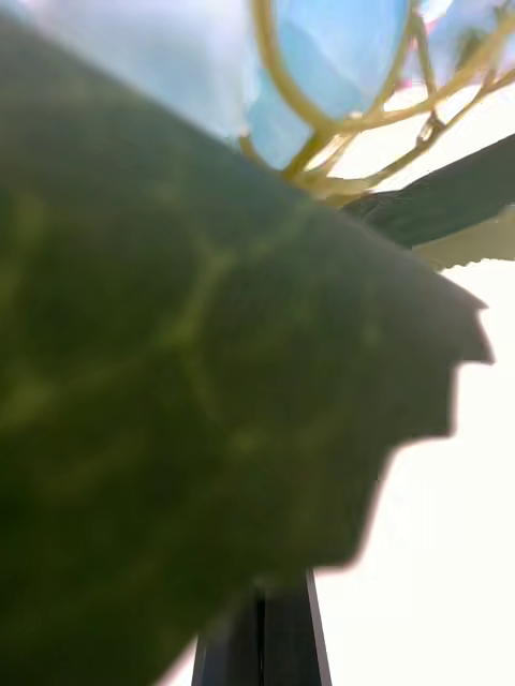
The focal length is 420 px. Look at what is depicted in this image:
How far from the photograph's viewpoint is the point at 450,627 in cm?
26.0

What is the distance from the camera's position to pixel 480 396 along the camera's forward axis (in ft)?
1.01

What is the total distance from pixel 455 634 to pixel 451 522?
0.07 m

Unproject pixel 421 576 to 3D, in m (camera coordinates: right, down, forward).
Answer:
(0.115, 0.157, 0.283)

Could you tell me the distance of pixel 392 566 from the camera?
29.8cm

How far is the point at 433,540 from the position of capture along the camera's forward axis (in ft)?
0.94

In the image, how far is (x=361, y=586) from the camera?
306 mm

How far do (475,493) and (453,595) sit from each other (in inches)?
2.59

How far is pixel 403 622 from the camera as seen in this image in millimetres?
278

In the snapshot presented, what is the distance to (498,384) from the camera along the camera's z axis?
0.30m

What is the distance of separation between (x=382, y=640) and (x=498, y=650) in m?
0.07

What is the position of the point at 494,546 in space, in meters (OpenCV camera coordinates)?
(0.152, 0.127, 0.263)

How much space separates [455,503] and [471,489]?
0.048ft

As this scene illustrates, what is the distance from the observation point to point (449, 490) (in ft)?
0.97

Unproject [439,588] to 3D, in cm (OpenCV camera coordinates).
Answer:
(12.2, 16.0, 27.3)

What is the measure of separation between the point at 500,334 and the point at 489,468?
101mm

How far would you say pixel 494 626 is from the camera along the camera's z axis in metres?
0.25
